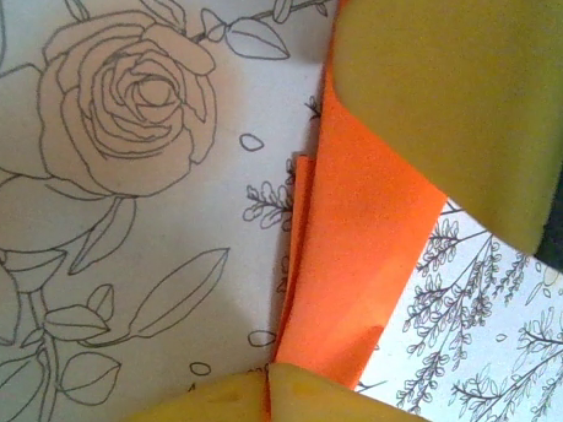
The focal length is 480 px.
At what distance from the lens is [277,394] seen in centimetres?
7.7

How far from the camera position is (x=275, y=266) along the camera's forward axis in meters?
0.088

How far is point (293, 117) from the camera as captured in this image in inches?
3.29

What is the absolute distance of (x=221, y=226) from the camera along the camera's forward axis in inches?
3.15

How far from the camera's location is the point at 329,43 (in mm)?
84

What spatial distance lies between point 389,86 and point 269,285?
0.136 feet

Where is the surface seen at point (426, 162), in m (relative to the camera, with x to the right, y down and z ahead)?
(0.019, -0.006, 0.063)

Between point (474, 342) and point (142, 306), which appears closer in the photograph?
point (142, 306)

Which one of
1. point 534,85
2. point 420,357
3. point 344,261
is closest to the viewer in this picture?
point 534,85

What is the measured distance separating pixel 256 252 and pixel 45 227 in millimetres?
36

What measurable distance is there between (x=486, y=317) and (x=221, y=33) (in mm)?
108

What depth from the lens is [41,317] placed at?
0.217 ft

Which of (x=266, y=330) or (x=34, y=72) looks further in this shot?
(x=266, y=330)

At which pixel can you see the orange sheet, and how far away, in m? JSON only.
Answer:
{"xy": [363, 250], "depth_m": 0.098}

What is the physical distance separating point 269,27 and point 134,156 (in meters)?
0.030

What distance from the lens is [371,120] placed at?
7.1cm

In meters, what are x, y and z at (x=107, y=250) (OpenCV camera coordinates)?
(-0.026, 0.006, 0.070)

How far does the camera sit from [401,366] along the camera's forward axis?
118mm
